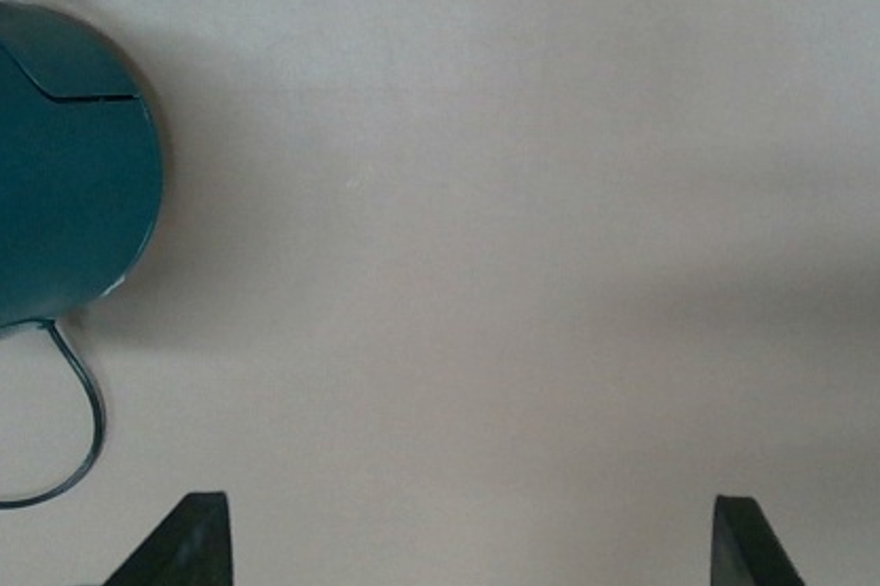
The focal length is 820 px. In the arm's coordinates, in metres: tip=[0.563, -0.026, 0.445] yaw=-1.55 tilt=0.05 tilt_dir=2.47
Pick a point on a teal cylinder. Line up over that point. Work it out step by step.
Teal cylinder: at (1, 168)
Spot straight below the gripper: (530, 244)
Offset right in the image ≈ -0.275 m
Offset up in the image ≈ 0.071 m
Image right, in the arm's axes = (cos(yaw), sin(yaw)) = (cos(-1.55), sin(-1.55)) = (0.021, -1.000)
Image up, in the arm's axes = (-sin(yaw), cos(yaw)) = (1.000, 0.021)
Move = offset right × image right + offset up × image up = -0.275 × (0.021, -1.000) + 0.071 × (1.000, 0.021) = (0.065, 0.276) m
Goal = tip + move = (0.563, -0.026) + (0.065, 0.276) = (0.628, 0.250) m
Length of the move = √(0.065² + 0.276²) = 0.284 m
Lined up before the move (within 0.02 m)? 0.284 ≥ 0.02, so no
